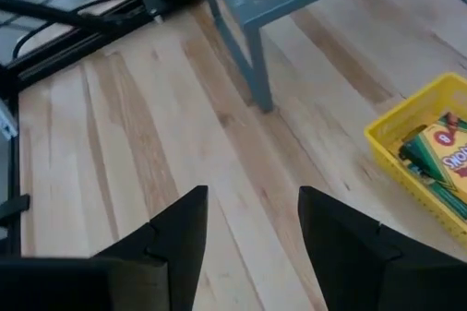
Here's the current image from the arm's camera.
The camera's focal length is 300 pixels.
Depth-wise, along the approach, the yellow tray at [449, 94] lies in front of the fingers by 212mm.
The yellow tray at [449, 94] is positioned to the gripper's right.
